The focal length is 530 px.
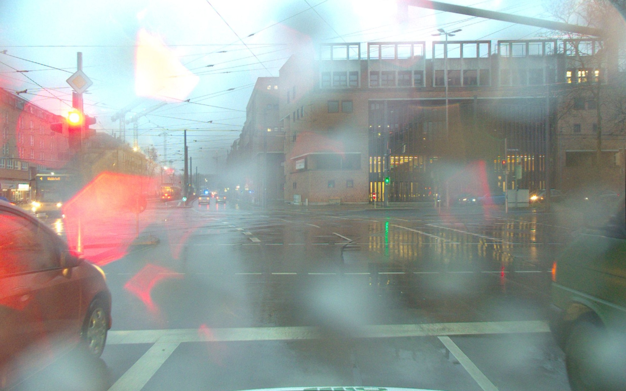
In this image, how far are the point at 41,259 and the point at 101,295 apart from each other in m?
0.80

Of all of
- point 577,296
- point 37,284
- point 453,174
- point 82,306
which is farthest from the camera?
point 453,174

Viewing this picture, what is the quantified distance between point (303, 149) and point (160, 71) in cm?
5973

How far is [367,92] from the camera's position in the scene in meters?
68.5

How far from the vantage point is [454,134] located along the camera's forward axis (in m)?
43.9

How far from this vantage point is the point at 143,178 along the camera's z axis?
1281cm

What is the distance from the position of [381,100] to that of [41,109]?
194 ft

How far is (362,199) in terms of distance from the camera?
68.5m

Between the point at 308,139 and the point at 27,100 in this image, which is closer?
the point at 27,100

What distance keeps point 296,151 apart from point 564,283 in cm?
7293

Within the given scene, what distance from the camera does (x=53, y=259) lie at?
4124mm

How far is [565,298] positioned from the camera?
13.4ft

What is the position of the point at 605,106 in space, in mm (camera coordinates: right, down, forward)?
(8423, -2404, 15423)

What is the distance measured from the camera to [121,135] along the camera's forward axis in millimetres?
12623

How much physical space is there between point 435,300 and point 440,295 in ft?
1.04

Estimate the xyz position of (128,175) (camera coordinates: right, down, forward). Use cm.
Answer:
(-457, -38, 1271)

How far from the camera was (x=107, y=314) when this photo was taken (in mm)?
4802

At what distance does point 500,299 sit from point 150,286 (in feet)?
17.4

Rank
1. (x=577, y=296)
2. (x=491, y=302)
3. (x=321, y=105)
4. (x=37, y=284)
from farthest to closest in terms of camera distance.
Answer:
(x=321, y=105) > (x=491, y=302) > (x=577, y=296) > (x=37, y=284)

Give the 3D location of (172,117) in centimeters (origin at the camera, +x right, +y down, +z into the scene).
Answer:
(-359, -175, 1296)

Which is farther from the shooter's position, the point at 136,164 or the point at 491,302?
the point at 136,164

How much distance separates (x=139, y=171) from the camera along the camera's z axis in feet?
41.7

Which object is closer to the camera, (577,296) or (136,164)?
(577,296)
